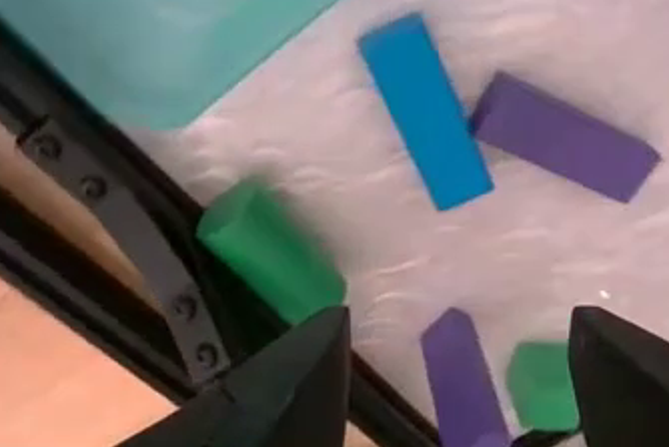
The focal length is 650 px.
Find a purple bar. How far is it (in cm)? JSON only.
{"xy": [563, 139], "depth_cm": 25.3}
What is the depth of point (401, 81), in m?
0.232
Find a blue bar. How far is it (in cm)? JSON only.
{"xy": [423, 111], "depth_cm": 23.9}
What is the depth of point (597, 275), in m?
0.310
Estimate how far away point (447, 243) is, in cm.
29.2
